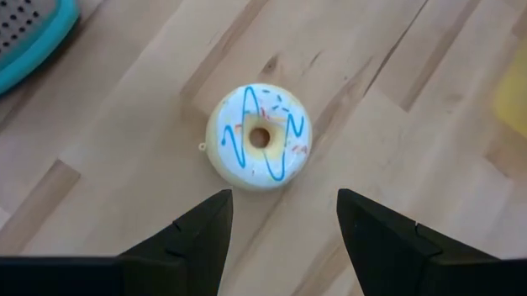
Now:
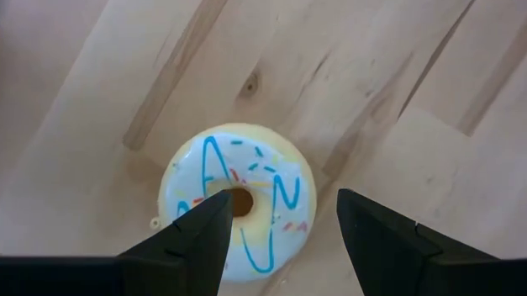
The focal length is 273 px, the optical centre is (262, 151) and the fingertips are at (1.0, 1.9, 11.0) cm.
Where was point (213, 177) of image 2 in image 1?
[249, 112]
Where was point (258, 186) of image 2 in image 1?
[277, 121]
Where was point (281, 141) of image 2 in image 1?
[292, 96]
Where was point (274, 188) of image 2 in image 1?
[288, 122]
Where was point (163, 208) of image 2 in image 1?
[211, 132]
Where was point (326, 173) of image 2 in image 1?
[317, 128]
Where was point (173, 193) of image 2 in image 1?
[222, 119]
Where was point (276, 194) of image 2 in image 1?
[288, 126]
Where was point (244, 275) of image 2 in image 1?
[264, 181]
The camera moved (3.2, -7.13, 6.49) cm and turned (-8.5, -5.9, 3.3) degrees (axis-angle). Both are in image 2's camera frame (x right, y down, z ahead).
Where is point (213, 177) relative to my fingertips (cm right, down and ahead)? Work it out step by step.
Same point in image 1: (249, 112)
Lens distortion: small
Without the rotation = (249, 112) rotated by (8.5, 5.9, -3.3) degrees = (274, 69)
Parallax in y = 69 - 177 = -108 px
Pixels from centre = 69 - 151 = -82 px
Depth = (focal length * move down - pixels from centre * move ahead) / parallax = (273 * (-7.13) - (-82) * 6.49) / (-108) = (-1946.49 - (-532.18)) / (-108) = -1414.31 / (-108) = 13.1 cm
Right of the camera = (x - centre x) * depth / focal length = (213 - 262) * 13.1 / 273 = -2.4 cm
Down from the camera = (y - centre y) * depth / focal length = (177 - 151) * 13.1 / 273 = 1.2 cm
From the fingertips = (right, down, depth) - fingertips = (-2.4, 1.2, 13.1) - (1.0, 1.9, 11.0) = (-3.4, -0.7, 2.1) cm
Between the fingers? no
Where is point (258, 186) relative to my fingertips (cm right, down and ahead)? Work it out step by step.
Same point in image 1: (277, 121)
Lens distortion: small
Without the rotation = (277, 121) rotated by (8.5, 5.9, -3.3) degrees = (303, 77)
Parallax in y = 77 - 186 = -109 px
Pixels from centre = 77 - 151 = -74 px
Depth = (focal length * move down - pixels from centre * move ahead) / parallax = (273 * (-7.13) - (-74) * 6.49) / (-109) = (-1946.49 - (-480.26)) / (-109) = -1466.23 / (-109) = 13.5 cm
Right of the camera = (x - centre x) * depth / focal length = (258 - 262) * 13.5 / 273 = -0.2 cm
Down from the camera = (y - centre y) * depth / focal length = (186 - 151) * 13.5 / 273 = 1.7 cm
From the fingertips = (right, down, depth) - fingertips = (-0.2, 1.7, 13.5) - (1.0, 1.9, 11.0) = (-1.2, -0.2, 2.5) cm
Between the fingers? no
